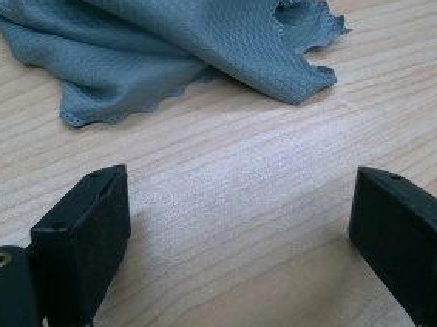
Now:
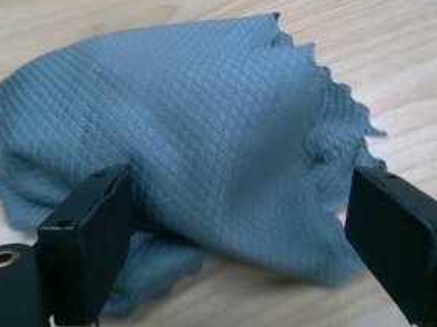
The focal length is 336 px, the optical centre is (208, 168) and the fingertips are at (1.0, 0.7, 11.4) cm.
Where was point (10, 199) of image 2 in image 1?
[14, 36]
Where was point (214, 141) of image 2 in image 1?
out of view
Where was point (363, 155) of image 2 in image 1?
[325, 15]
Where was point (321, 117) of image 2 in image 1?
out of view
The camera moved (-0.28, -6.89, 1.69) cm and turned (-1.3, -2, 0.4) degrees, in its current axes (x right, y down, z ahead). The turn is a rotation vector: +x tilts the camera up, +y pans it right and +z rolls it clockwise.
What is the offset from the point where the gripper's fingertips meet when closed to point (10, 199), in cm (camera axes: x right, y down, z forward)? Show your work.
Same point in image 1: (14, 36)
Lens distortion: small
With the camera's turn undone = (14, 36) rotated by (1.3, 2, -0.4) degrees = (27, 31)
Parallax in y = 31 - 199 = -168 px
Pixels from centre = 31 - 168 = -137 px
Depth = (focal length · move down - pixels from centre · move ahead) / parallax = (336 · (-6.89) - (-137) · 1.69) / (-168) = (-2315.04 - (-231.53)) / (-168) = -2083.51 / (-168) = 12.4 cm
Right of the camera = (x - centre x) · depth / focal length = (10 - 208) · 12.4 / 336 = -7.3 cm
Down from the camera = (y - centre y) · depth / focal length = (199 - 168) · 12.4 / 336 = 1.1 cm
From the fingertips = (right, down, depth) - fingertips = (-7.3, 1.1, 12.4) - (1.0, 0.7, 11.4) = (-8.3, 0.4, 1.0) cm
Is that point where the fingertips would close? no
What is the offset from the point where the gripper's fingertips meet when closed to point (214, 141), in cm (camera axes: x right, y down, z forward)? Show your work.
Same point in image 1: out of view, so can't triangulate
Estimated depth ≈ 9.7 cm
Right of the camera = (x - centre x) · depth / focal length = (214 - 208) · 9.7 / 336 = 0.2 cm
Down from the camera = (y - centre y) · depth / focal length = (141 - 168) · 9.7 / 336 = -0.8 cm
From the fingertips = (right, down, depth) - fingertips = (0.2, -0.8, 9.7) - (1.0, 0.7, 11.4) = (-0.8, -1.5, -1.7) cm
Is that point where the fingertips would close? no
